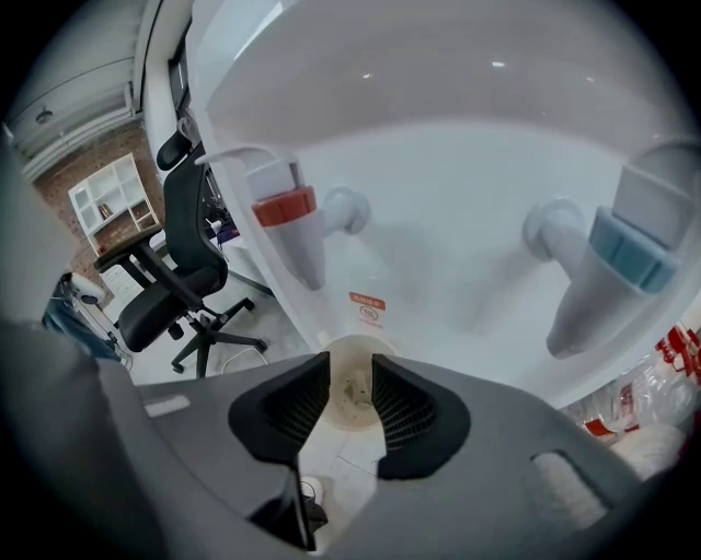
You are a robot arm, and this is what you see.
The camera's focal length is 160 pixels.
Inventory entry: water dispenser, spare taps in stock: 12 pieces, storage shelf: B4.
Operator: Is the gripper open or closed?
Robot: It is open.
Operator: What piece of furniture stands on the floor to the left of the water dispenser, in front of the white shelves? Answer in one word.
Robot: Chair
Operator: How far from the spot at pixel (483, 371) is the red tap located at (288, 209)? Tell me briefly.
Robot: Somewhere around 18.3 cm.
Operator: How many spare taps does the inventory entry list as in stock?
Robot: The entry lists 12 pieces in stock.
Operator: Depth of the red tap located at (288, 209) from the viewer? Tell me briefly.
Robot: It's roughly 5.7 cm from the lens.
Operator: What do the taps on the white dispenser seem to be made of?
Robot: They seem to be made of plastic.
